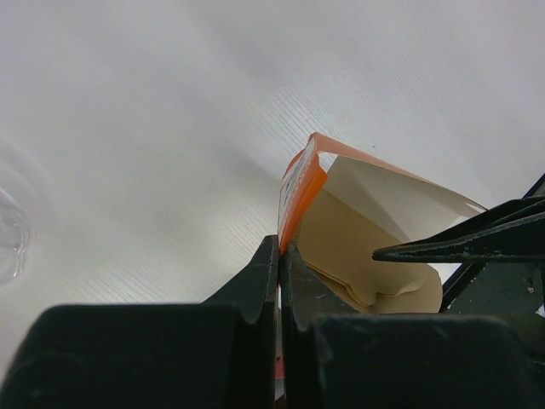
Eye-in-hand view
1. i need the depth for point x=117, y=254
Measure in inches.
approximately 13 inches
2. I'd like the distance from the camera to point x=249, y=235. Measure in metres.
approximately 0.36 metres
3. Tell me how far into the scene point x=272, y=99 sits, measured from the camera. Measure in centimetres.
approximately 35 centimetres
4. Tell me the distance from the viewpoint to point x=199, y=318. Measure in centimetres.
approximately 3 centimetres
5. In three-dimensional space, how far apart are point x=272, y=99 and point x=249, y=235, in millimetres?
approximately 147 millimetres
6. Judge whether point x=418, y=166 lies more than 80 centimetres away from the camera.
no
